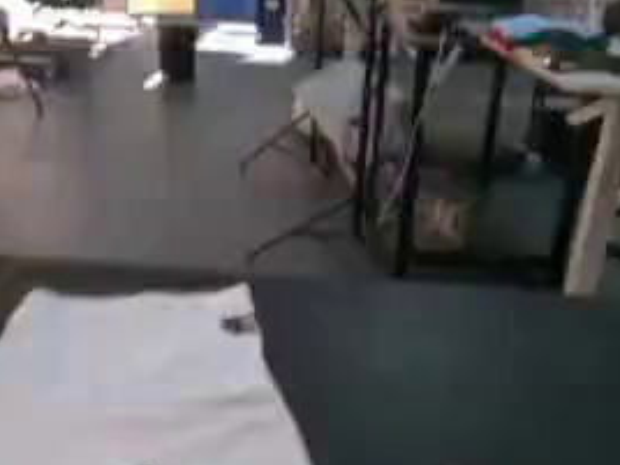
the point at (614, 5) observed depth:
10.0 feet
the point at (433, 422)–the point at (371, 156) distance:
6.9 feet
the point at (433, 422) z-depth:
1.6 feet
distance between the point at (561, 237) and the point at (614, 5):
3.6 feet
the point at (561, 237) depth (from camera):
8.2 feet
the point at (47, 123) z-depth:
13.6 feet
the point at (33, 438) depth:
1.4 feet
